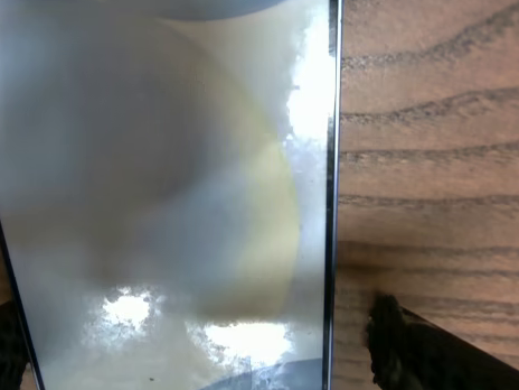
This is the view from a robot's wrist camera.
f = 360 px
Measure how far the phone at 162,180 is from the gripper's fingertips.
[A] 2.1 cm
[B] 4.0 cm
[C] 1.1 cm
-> B
